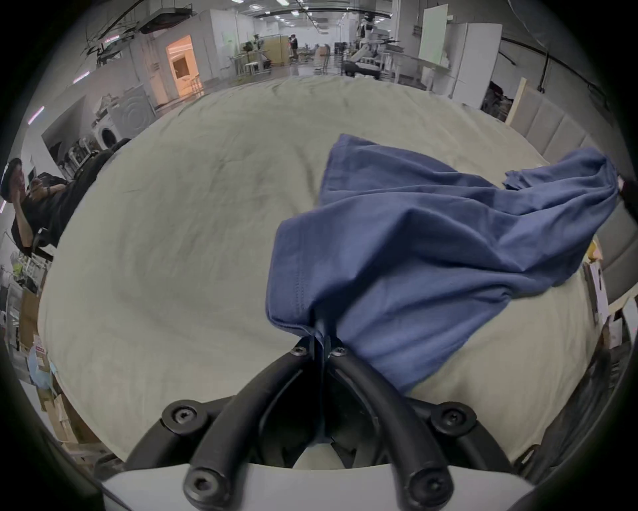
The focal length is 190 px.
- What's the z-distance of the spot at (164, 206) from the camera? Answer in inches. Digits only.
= 7.5
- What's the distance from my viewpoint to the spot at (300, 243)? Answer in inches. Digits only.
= 5.2
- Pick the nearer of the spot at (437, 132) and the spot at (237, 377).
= spot at (237, 377)
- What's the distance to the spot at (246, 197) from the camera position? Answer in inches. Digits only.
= 7.4
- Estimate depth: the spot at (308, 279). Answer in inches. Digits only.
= 4.8
